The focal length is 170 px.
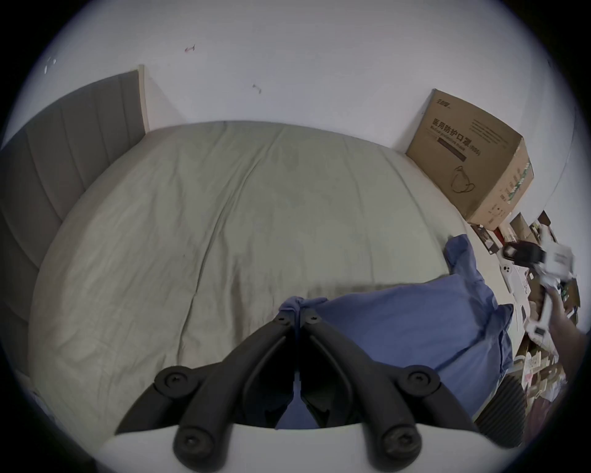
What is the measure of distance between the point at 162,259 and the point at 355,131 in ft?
3.293

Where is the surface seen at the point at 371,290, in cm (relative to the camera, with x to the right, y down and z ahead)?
(11.7, 8.2, 24.7)

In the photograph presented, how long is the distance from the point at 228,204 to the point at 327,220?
0.189 m

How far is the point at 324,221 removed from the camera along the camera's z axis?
325 millimetres

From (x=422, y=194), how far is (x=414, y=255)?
0.374 meters

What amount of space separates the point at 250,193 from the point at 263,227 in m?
0.098

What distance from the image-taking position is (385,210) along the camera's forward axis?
392 millimetres

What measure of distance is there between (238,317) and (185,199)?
25.6 centimetres

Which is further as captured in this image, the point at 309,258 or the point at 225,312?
the point at 309,258

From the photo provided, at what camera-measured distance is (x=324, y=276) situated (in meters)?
0.250

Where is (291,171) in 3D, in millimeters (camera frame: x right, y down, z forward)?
(-11, -168, 424)

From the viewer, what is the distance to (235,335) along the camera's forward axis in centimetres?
17.7

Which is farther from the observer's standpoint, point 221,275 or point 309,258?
point 309,258

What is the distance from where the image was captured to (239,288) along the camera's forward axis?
216 mm

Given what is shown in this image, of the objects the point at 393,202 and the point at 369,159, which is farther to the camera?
the point at 369,159

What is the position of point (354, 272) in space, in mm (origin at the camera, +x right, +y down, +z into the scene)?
(92, 55, 263)

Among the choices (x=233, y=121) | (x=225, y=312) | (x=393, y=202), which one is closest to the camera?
(x=225, y=312)

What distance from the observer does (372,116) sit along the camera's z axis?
29.11 inches

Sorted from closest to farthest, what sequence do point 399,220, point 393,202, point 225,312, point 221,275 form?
point 225,312, point 221,275, point 399,220, point 393,202

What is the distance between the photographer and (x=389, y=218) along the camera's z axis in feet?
1.237

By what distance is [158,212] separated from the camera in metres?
0.269

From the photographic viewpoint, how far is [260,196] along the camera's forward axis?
1.114 ft

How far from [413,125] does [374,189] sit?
31.27 inches
